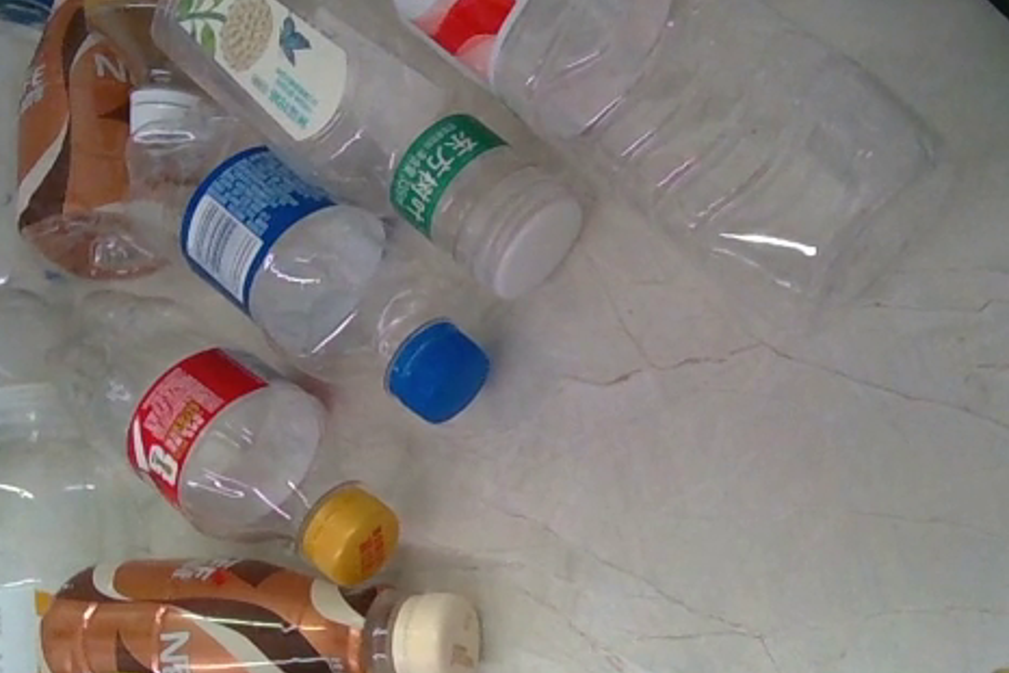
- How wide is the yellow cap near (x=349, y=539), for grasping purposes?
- 30 mm
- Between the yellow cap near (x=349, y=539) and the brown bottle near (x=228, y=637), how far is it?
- 58 mm
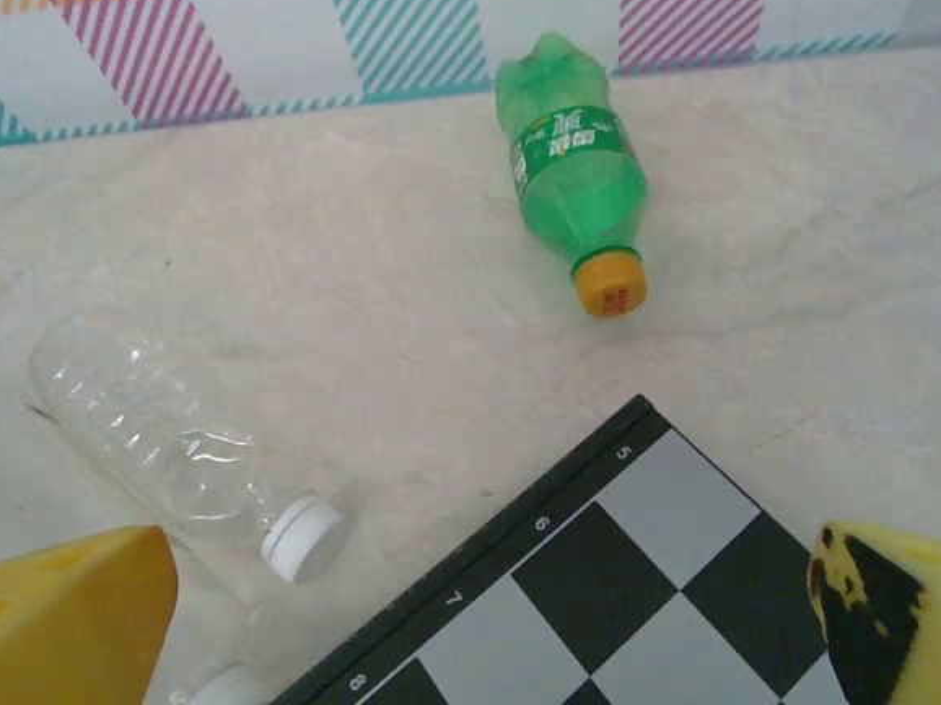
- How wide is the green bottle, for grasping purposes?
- 57 mm
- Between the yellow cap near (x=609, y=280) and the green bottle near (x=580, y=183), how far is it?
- 49 mm
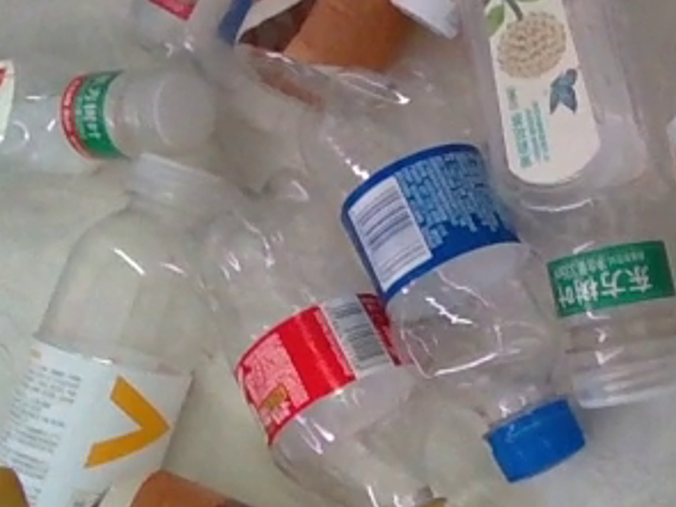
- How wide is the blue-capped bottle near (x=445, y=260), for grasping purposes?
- 51 mm
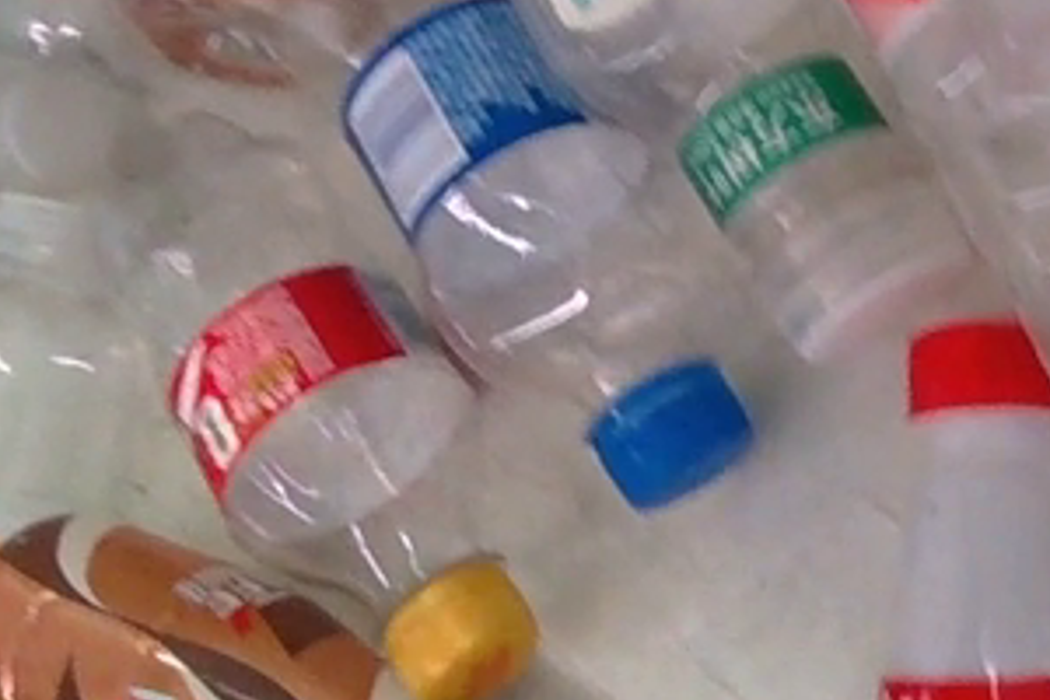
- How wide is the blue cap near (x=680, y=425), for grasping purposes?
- 30 mm
